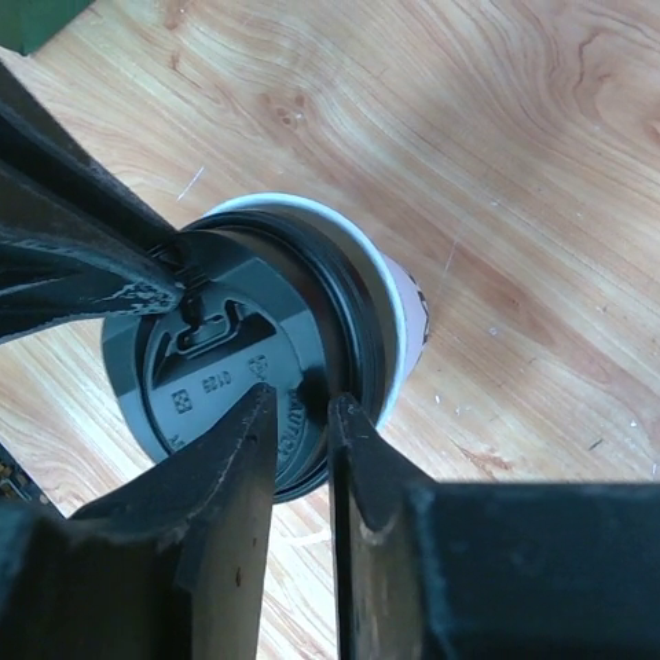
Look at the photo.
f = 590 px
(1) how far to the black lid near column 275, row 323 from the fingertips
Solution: 2.1 centimetres.
